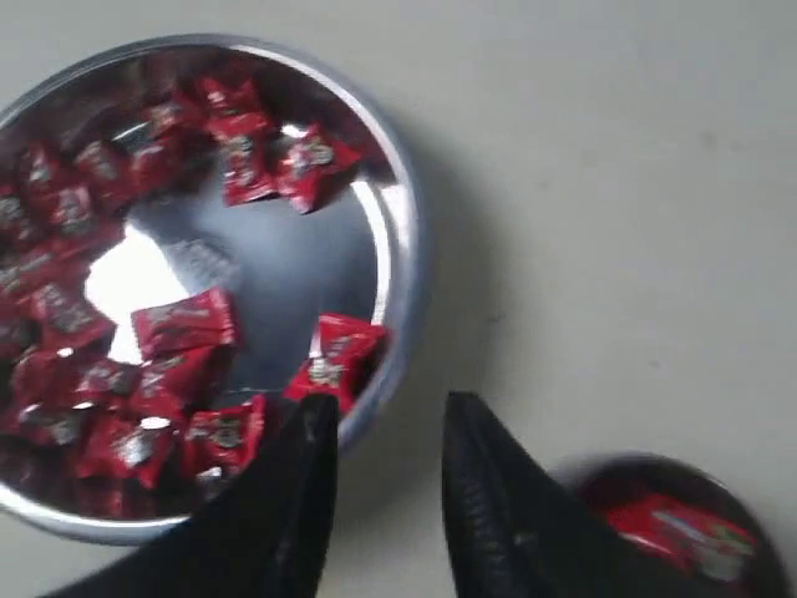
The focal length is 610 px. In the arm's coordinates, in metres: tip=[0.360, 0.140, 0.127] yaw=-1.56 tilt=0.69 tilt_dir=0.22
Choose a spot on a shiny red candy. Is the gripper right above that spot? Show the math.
Shiny red candy: pixel (316, 156)
Going straight down, the gripper lands at: (445, 457)
Offset right in the picture ≈ -0.061 m
Offset up in the picture ≈ 0.139 m
Picture right, in the arm's axes = (cos(yaw), sin(yaw)) = (cos(-1.56), sin(-1.56)) = (0.011, -1.000)
Picture up, in the arm's axes = (-sin(yaw), cos(yaw)) = (1.000, 0.011)
Move = offset right × picture right + offset up × picture up = -0.061 × (0.011, -1.000) + 0.139 × (1.000, 0.011) = (0.138, 0.063) m
Goal = tip + move = (0.360, 0.140) + (0.138, 0.063) = (0.498, 0.203) m
Length of the move = √(0.138² + 0.063²) = 0.152 m
Lined up (within 0.02 m)? 0.152 ≥ 0.02, so no
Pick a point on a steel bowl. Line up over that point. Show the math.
Steel bowl: pixel (353, 258)
Going straight down, the gripper lands at: (445, 457)
Offset right in the picture ≈ -0.044 m
Offset up in the picture ≈ 0.090 m
Picture right, in the arm's axes = (cos(yaw), sin(yaw)) = (cos(-1.56), sin(-1.56)) = (0.011, -1.000)
Picture up, in the arm's axes = (-sin(yaw), cos(yaw)) = (1.000, 0.011)
Move = offset right × picture right + offset up × picture up = -0.044 × (0.011, -1.000) + 0.090 × (1.000, 0.011) = (0.090, 0.045) m
Goal = tip + move = (0.360, 0.140) + (0.090, 0.045) = (0.450, 0.185) m
Length of the move = √(0.090² + 0.045²) = 0.101 m
Already lined up (within 0.02 m)? 0.101 ≥ 0.02, so no
